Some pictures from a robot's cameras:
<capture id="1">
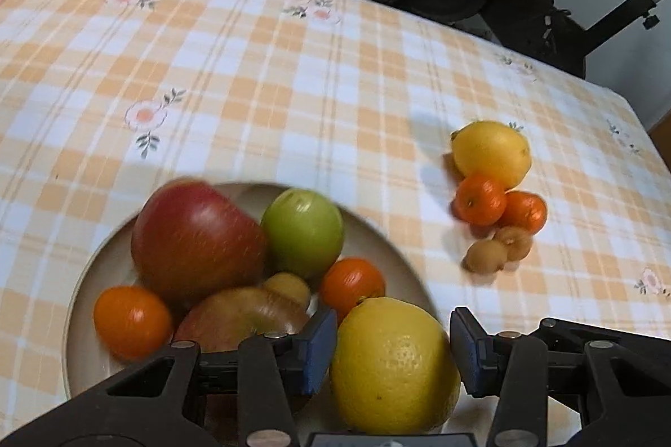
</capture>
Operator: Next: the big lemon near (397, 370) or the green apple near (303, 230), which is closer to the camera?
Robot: big lemon
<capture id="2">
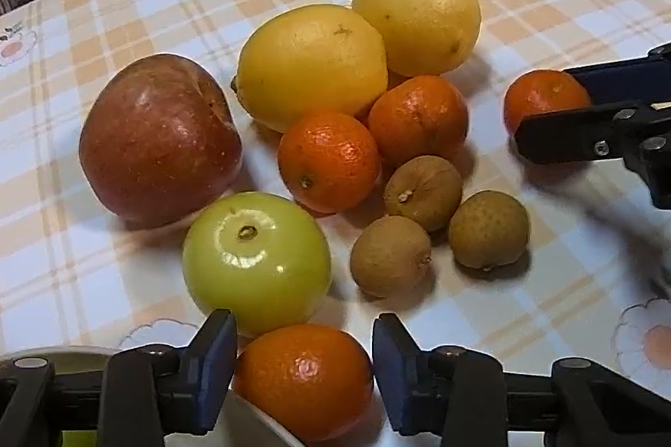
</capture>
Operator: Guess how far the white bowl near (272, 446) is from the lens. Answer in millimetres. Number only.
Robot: 138
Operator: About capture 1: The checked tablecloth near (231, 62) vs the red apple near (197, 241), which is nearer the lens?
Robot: red apple
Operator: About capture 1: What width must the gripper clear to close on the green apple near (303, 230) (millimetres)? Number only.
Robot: 45
